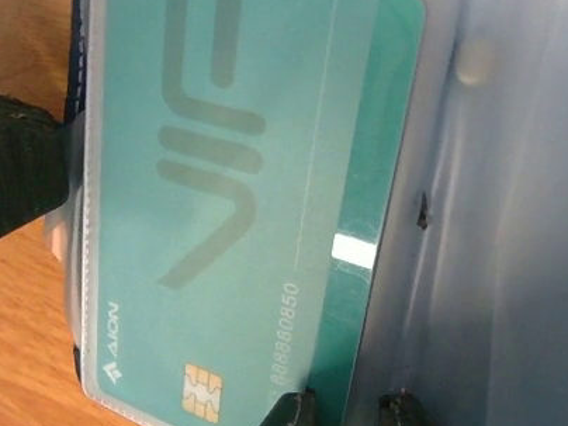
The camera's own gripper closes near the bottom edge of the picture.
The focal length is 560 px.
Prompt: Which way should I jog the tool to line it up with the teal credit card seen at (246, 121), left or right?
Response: left

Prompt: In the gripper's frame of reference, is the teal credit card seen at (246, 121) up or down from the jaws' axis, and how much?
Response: 4.9 cm up

